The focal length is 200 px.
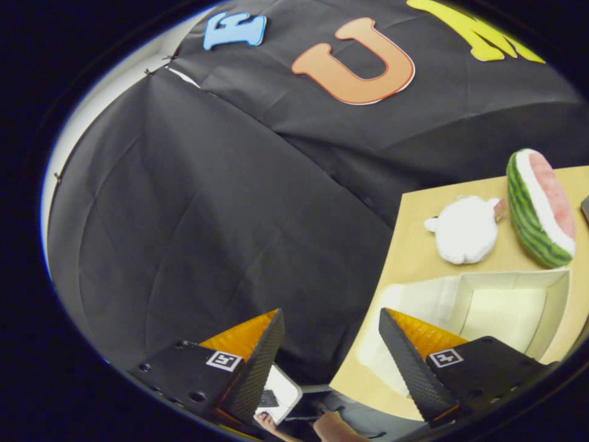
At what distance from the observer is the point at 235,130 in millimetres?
723

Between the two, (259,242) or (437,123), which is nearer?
(437,123)

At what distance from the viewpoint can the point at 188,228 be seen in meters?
0.70

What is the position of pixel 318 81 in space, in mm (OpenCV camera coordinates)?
(45, -530, 495)

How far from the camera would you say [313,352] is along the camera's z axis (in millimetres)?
843

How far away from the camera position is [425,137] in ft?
1.51

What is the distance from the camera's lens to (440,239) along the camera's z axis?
350 millimetres

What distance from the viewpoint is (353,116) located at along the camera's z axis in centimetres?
55.1

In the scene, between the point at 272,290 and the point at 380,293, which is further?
the point at 272,290

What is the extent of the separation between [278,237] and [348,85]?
0.69m

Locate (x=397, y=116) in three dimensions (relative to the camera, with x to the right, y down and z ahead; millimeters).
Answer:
(290, -374, 461)

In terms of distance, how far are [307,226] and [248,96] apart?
2.312 ft

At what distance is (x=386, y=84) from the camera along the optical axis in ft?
1.28

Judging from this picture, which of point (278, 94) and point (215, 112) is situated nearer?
point (278, 94)

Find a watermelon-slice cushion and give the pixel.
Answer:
(539, 209)

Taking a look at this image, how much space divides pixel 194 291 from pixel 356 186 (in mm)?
884

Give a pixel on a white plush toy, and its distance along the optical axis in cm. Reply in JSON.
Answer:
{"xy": [465, 230], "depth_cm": 28.3}

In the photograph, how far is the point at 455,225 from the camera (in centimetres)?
30.9

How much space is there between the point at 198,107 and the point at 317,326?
1.31m

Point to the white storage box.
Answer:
(554,307)

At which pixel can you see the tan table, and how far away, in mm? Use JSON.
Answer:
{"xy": [410, 245], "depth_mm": 490}
